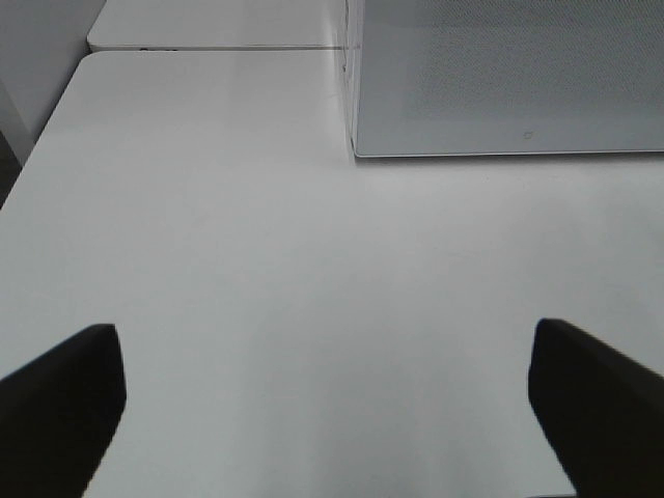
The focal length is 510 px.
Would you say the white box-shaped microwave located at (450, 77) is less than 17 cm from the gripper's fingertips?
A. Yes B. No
B

